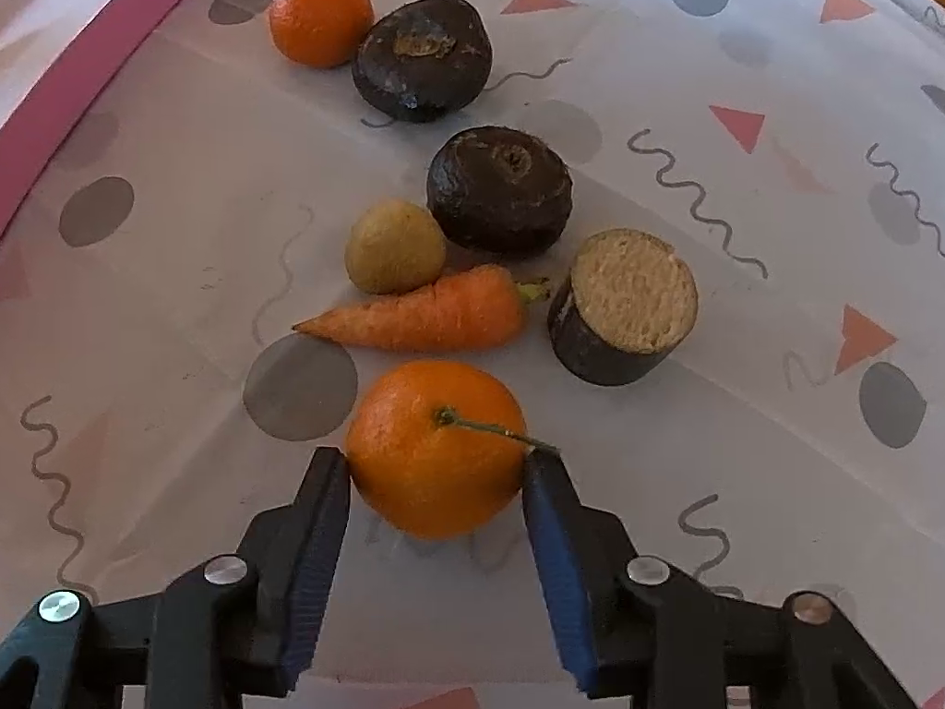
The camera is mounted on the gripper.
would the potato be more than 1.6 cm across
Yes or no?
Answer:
Yes.
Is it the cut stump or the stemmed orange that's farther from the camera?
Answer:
The farther one is the cut stump.
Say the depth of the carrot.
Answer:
I'd say 14.4 cm.
